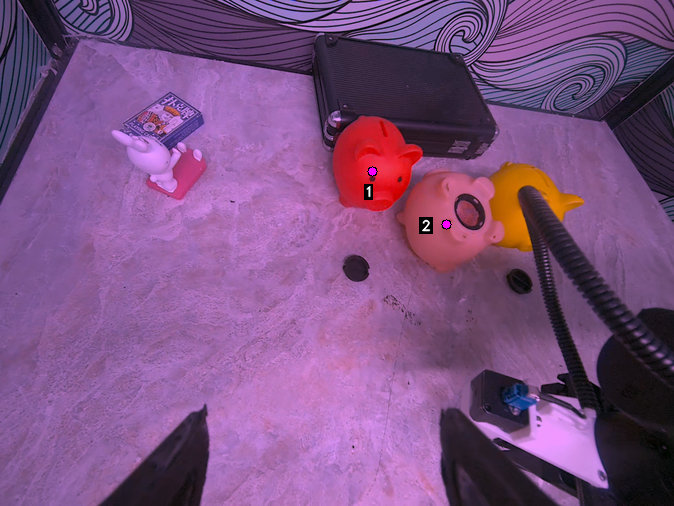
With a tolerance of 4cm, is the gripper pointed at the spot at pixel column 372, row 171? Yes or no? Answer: no
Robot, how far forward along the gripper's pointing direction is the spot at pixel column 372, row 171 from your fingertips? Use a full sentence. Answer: The remaining forward travel before the fingers are even with the spot at pixel column 372, row 171 is 30.0cm.
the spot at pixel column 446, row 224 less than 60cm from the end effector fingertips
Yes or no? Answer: yes
